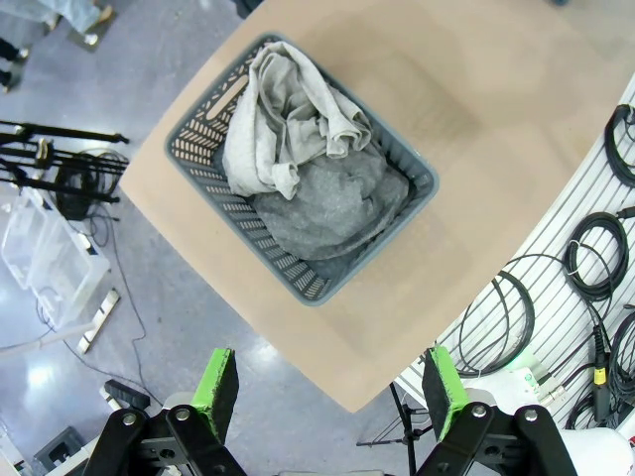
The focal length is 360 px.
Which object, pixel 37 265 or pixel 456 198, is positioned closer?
pixel 456 198

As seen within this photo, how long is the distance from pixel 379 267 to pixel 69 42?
2.353m

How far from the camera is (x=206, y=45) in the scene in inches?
57.71

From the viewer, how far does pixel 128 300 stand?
1603 mm

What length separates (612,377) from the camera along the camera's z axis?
0.536 m

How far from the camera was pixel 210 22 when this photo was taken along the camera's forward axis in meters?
1.456

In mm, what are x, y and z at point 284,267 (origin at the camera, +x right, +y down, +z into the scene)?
(-41, 39, 453)

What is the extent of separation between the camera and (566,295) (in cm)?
61.1

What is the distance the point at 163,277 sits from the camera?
61.40 inches

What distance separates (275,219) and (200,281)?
3.810 ft

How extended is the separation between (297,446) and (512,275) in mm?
1340

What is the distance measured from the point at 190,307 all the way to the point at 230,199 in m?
1.199

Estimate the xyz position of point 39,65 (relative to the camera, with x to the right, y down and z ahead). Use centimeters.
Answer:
(-187.2, -115.0, 169.3)

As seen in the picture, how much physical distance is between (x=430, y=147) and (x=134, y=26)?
1845mm

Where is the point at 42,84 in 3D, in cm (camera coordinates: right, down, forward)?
(-178.1, -98.4, 168.7)

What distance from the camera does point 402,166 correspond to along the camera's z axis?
48.2cm

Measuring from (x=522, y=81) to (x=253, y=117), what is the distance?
0.427m

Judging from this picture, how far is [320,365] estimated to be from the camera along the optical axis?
1.821ft

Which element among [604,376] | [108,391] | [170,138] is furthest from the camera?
[108,391]

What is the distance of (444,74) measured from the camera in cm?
50.0

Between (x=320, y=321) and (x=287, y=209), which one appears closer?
(x=287, y=209)

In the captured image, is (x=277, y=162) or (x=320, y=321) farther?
(x=320, y=321)

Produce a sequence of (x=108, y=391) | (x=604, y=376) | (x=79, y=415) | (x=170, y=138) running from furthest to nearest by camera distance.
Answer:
1. (x=79, y=415)
2. (x=108, y=391)
3. (x=604, y=376)
4. (x=170, y=138)
